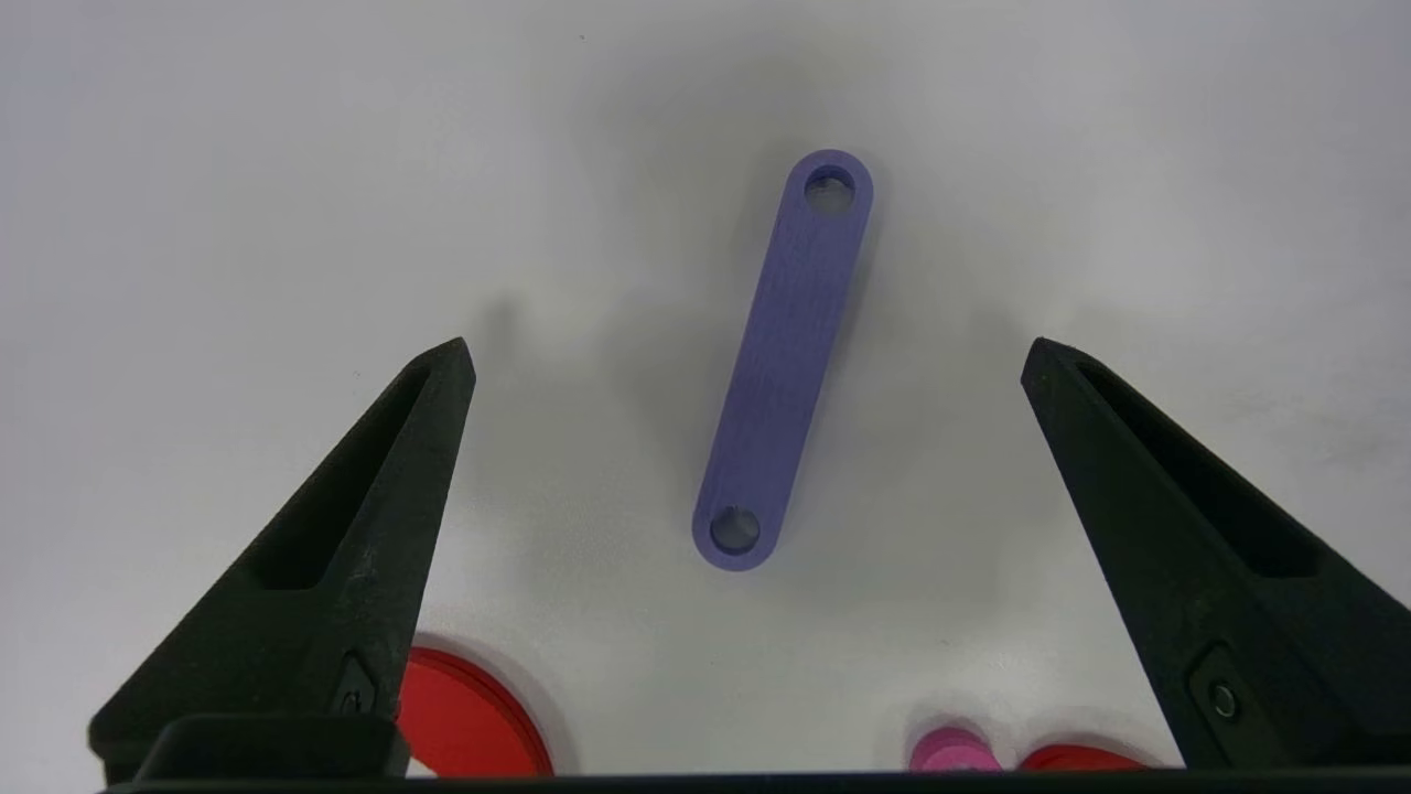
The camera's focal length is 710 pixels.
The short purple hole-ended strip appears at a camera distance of 144mm.
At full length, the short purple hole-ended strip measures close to 88mm.
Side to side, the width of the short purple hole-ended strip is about 18mm.
